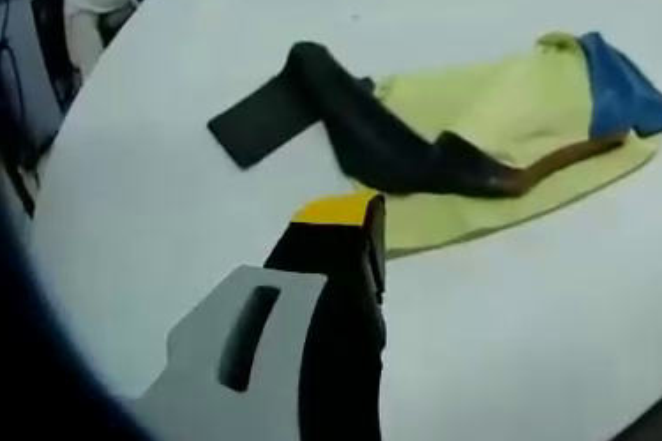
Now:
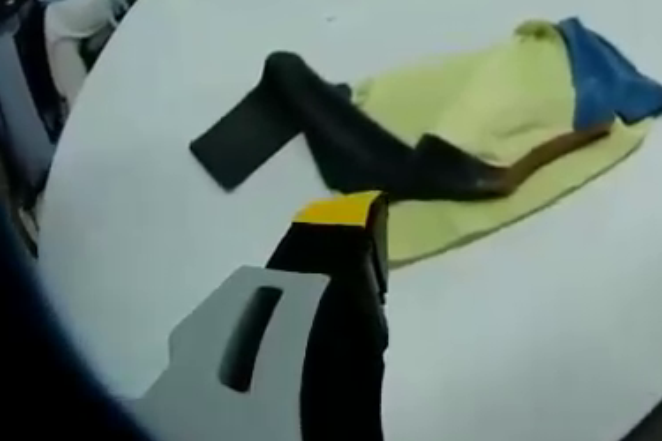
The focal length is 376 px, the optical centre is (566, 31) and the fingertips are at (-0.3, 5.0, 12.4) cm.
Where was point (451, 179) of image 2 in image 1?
[465, 175]
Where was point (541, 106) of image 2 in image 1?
[558, 116]
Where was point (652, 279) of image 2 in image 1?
[656, 285]
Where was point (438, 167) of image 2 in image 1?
[454, 164]
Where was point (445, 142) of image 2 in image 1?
[464, 140]
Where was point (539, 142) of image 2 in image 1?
[555, 147]
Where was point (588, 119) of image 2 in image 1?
[604, 128]
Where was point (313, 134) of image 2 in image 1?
[333, 123]
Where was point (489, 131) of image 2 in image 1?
[507, 134]
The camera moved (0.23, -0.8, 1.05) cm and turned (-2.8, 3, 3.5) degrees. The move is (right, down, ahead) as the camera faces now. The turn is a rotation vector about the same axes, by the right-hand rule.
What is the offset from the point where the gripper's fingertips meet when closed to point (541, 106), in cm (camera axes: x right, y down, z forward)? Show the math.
Same point in image 1: (558, 116)
Lens distortion: small
With the camera's turn undone = (558, 116) rotated by (2.8, -3, -3.5) degrees = (543, 98)
Shift in y = 98 - 106 = -8 px, too small to triangulate
Estimated depth ≈ 37.5 cm
Right of the camera ≈ -2.6 cm
Down from the camera ≈ 7.6 cm
Offset = (right, down, depth) - fingertips = (-2.6, 7.6, 37.5) - (-0.3, 5.0, 12.4) = (-2.3, 2.6, 25.1) cm
Between the fingers? no
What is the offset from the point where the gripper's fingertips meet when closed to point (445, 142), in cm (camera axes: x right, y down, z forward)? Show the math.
Same point in image 1: (464, 140)
Lens distortion: small
With the camera's turn undone = (464, 140) rotated by (2.8, -3, -3.5) degrees = (450, 128)
Shift in y = 128 - 142 = -14 px
Pixels from centre = 128 - 31 = 97 px
Depth = (focal length · move down - pixels from centre · move ahead) / shift = (376 · (-0.8) - 97 · 1.05) / (-14) = (-300.8 - 101.85) / (-14) = -402.65 / (-14) = 28.8 cm
Right of the camera ≈ -9.9 cm
Down from the camera ≈ 9.1 cm
Offset = (right, down, depth) - fingertips = (-9.9, 9.1, 28.8) - (-0.3, 5.0, 12.4) = (-9.6, 4.1, 16.4) cm
Between the fingers? no
